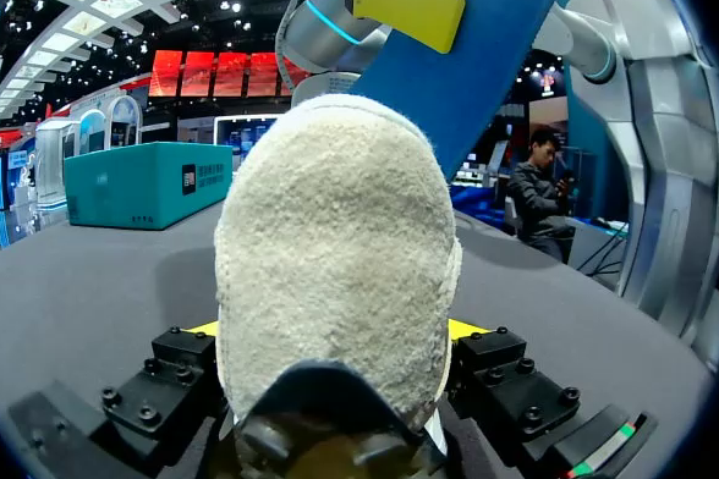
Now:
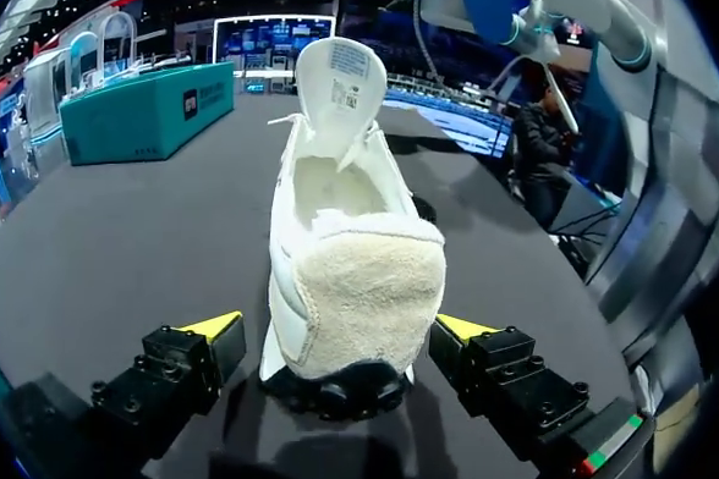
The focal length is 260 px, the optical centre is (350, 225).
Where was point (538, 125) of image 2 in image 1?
[532, 183]
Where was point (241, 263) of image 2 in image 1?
hidden
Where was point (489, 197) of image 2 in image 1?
[502, 247]
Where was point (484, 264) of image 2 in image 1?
[516, 303]
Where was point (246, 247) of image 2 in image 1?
hidden
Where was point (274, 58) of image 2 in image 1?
hidden
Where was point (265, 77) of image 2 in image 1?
hidden
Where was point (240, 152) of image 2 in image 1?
hidden
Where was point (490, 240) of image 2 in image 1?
[514, 281]
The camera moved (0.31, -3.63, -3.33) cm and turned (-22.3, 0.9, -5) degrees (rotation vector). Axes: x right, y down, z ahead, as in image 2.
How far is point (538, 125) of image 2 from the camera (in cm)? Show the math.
Match in image 1: (532, 183)
Lens distortion: too large to triangulate
Depth: about 121.5 cm
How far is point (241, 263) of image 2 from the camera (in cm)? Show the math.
Match in image 1: hidden, so can't triangulate
Depth: about 20.3 cm
